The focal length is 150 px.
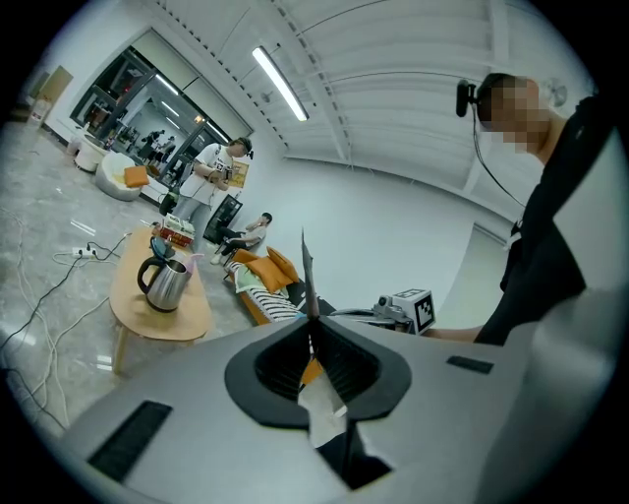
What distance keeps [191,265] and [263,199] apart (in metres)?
2.890

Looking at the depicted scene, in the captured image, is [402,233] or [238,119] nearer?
[402,233]

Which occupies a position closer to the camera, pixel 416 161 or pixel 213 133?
pixel 416 161

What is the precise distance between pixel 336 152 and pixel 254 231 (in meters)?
2.264

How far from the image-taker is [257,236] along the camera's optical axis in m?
2.716

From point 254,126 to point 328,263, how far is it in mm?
3484

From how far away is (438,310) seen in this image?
123.5cm

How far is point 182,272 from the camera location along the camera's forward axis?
52.9cm

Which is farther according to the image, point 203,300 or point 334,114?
point 334,114

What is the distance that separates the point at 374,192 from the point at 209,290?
261.0 cm

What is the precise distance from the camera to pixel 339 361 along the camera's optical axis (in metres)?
0.077

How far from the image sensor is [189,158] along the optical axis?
237.4 centimetres

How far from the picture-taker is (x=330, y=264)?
2005 millimetres

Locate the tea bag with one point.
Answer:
(307, 272)

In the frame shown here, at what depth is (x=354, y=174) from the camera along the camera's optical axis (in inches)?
94.72

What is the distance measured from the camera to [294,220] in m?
2.614

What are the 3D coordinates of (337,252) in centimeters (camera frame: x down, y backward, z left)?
(6.7, -202.8, -34.4)

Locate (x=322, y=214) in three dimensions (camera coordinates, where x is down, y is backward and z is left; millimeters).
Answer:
(-549, -2385, -166)
